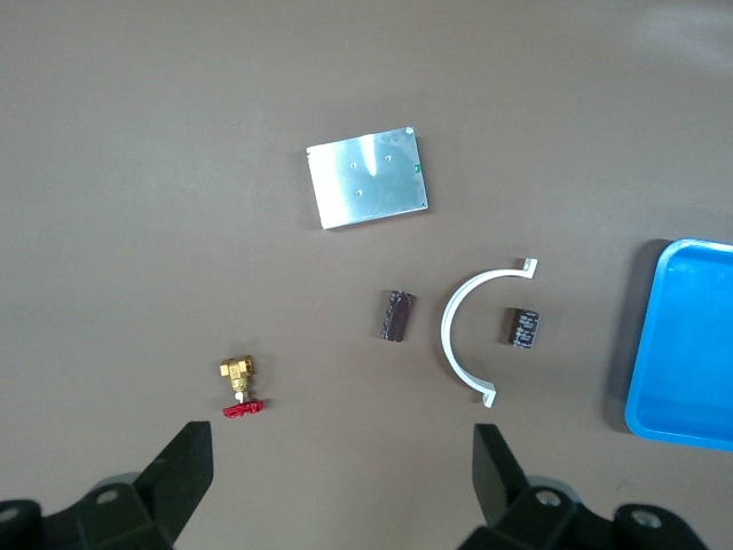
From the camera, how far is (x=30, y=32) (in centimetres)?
55.0

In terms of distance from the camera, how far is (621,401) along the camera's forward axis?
0.599 metres

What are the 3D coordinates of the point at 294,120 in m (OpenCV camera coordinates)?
(-0.096, -0.202, 0.563)

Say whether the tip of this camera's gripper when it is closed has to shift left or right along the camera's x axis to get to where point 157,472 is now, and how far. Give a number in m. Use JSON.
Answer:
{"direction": "left", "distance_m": 0.046}

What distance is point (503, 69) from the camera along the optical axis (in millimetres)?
557

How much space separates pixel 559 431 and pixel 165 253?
1.901 ft

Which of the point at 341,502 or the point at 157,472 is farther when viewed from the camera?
the point at 341,502

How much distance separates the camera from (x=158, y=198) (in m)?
0.571

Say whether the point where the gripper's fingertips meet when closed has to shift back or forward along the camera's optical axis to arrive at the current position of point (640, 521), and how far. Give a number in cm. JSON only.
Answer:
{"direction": "back", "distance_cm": 7.0}

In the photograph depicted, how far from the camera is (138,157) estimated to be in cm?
56.6

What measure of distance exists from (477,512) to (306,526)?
239 mm

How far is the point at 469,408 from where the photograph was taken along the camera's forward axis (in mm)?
600

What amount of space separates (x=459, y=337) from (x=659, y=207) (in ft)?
1.013

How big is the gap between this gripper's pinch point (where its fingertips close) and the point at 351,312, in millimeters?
424

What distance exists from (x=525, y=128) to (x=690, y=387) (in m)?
0.411

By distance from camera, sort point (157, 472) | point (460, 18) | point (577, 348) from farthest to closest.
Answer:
point (577, 348) → point (460, 18) → point (157, 472)

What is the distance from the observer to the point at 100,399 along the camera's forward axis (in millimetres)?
597

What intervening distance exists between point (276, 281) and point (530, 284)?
1.097ft

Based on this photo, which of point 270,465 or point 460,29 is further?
point 270,465

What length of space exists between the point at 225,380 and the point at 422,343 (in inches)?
10.60

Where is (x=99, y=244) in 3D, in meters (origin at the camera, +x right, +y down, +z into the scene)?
(-0.355, -0.046, 0.576)

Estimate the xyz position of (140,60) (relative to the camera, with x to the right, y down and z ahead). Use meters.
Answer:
(-0.289, -0.277, 0.554)

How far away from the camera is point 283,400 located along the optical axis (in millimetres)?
599

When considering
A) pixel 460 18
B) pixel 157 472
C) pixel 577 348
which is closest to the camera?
pixel 157 472

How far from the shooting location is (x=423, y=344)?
592mm

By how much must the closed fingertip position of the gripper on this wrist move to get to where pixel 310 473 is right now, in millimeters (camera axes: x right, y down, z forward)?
(-71, 205, 445)

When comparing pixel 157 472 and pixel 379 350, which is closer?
pixel 157 472
